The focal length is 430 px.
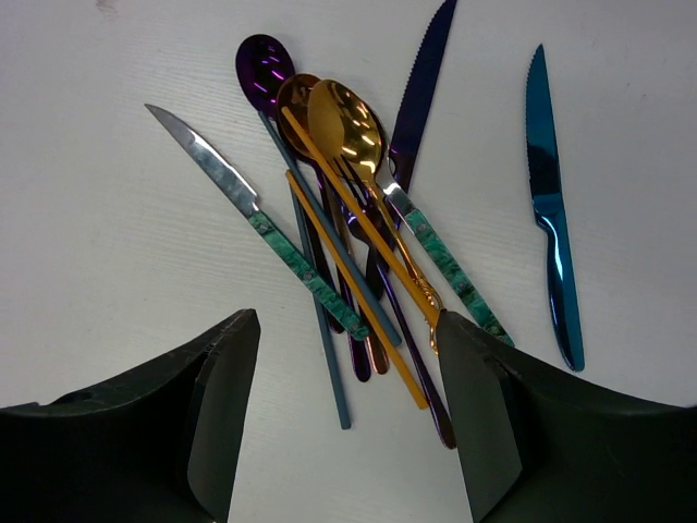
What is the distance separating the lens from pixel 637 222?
276 mm

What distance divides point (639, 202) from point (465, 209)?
111 mm

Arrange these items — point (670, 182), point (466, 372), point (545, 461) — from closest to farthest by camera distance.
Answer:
point (545, 461), point (466, 372), point (670, 182)

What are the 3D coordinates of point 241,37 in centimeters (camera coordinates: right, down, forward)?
(-7.3, -15.8, 30.2)

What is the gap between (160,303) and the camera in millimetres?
317

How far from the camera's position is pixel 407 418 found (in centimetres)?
29.8

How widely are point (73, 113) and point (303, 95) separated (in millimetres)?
184

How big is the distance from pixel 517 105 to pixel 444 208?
0.083 metres

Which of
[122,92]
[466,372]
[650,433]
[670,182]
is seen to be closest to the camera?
[650,433]

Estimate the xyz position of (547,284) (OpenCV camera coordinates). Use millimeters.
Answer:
(135, 17, 284)

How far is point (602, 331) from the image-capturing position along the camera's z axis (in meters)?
0.281

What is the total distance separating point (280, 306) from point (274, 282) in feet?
0.057

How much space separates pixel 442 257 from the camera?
28.2cm

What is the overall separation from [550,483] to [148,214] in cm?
31.4

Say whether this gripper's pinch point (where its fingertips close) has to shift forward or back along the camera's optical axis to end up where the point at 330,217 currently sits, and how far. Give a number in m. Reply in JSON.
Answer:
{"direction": "forward", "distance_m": 0.146}

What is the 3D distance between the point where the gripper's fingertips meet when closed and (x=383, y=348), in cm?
15.5

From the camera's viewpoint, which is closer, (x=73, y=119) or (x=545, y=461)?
(x=545, y=461)

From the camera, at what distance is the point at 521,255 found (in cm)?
28.5

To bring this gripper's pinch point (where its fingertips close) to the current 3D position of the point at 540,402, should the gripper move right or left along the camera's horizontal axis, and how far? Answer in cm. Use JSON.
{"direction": "right", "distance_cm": 3.1}

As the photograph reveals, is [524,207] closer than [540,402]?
No

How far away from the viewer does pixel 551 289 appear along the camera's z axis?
0.923ft

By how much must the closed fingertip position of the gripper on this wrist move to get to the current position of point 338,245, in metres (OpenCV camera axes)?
(-0.004, -0.030, 0.140)

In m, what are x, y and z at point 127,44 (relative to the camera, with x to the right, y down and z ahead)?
(-0.160, -0.159, 0.313)

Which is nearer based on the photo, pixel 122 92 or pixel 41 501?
pixel 41 501

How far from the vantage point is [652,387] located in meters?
0.278

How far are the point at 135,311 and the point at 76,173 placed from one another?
0.113 metres

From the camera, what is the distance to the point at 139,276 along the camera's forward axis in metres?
0.318
